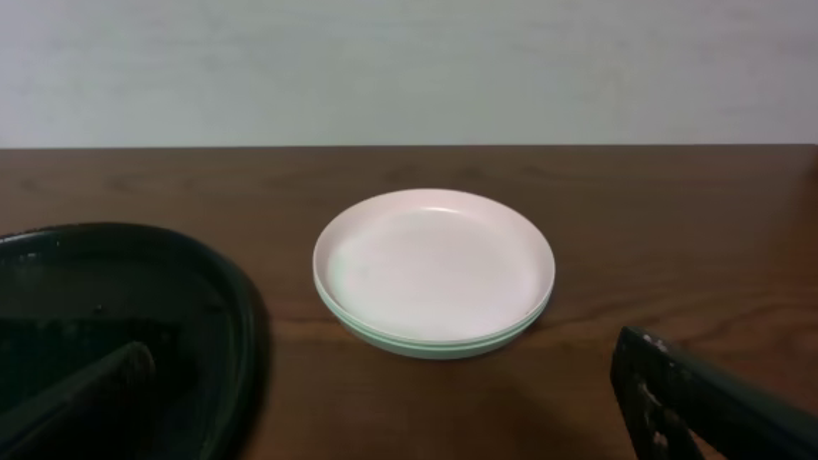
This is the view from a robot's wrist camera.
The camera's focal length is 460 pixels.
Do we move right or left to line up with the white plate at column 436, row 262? Looks like right.
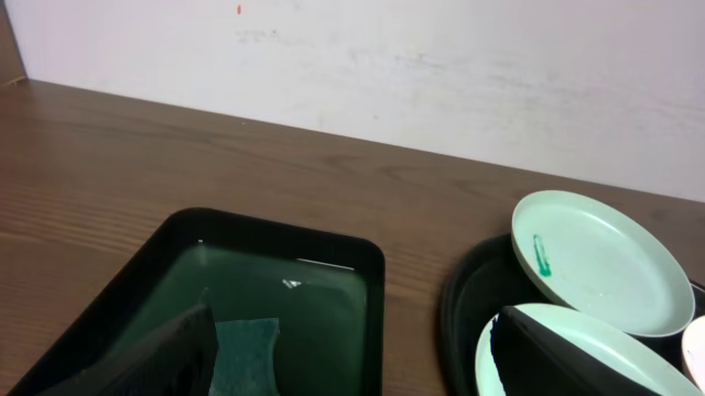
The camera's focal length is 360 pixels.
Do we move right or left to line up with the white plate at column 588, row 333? Looks like right.
